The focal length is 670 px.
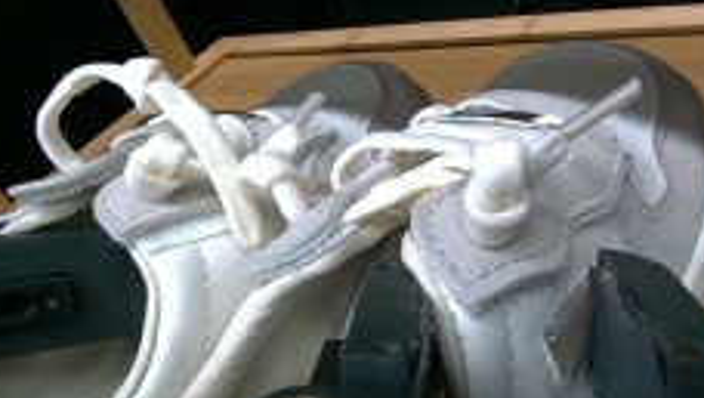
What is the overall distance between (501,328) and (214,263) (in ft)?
0.176

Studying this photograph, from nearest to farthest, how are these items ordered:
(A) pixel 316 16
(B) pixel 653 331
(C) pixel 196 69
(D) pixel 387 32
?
(B) pixel 653 331, (D) pixel 387 32, (C) pixel 196 69, (A) pixel 316 16

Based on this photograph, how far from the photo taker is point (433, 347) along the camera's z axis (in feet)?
0.271

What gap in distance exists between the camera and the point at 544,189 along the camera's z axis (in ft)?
0.322

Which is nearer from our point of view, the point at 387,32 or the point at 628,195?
the point at 628,195

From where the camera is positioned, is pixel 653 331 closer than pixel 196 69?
Yes

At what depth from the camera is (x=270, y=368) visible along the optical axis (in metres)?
0.106

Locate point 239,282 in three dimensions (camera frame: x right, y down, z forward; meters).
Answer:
(-0.018, 0.014, 0.113)

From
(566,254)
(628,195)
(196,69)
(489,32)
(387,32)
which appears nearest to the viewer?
(566,254)

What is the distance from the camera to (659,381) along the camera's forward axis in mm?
65

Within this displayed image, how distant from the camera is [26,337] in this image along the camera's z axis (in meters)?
0.141

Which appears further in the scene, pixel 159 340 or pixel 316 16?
pixel 316 16

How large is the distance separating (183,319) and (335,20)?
166.3 cm

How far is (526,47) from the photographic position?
1.034 ft

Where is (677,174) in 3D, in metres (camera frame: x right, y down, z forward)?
(0.061, -0.005, 0.120)

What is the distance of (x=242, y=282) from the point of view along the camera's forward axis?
11.1 cm

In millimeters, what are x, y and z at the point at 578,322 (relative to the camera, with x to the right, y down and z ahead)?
(31, 17, 88)

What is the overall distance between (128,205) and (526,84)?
0.086 m

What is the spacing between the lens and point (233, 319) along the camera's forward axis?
10.5 centimetres

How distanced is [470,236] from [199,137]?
0.058 metres

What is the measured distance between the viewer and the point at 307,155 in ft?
0.502

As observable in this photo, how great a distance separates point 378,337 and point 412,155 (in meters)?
0.051

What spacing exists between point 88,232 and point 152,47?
283 millimetres
